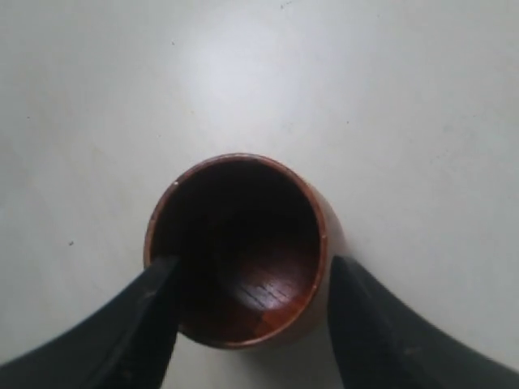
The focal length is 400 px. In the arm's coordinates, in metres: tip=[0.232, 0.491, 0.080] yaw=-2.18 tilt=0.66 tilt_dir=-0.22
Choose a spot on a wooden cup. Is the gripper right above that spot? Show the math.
Wooden cup: at (255, 235)
Going straight down, the gripper lands at: (301, 281)
Gap right in the image: about -0.025 m
Gap up in the image: about 0.023 m
Image right, in the arm's axes = (cos(yaw), sin(yaw)) = (cos(-2.18), sin(-2.18)) = (-0.572, -0.820)
Image up, in the arm's axes = (-sin(yaw), cos(yaw)) = (0.820, -0.572)
Move = gap right * image right + gap up * image up = -0.025 * (-0.572, -0.820) + 0.023 * (0.820, -0.572) = (0.033, 0.007) m
New position = tip + move = (0.232, 0.491) + (0.033, 0.007) = (0.265, 0.498) m
Distance to move = sqrt(0.033^2 + 0.007^2) = 0.034 m
Lined up (within 0.02 m)? 0.034 >= 0.02, so no
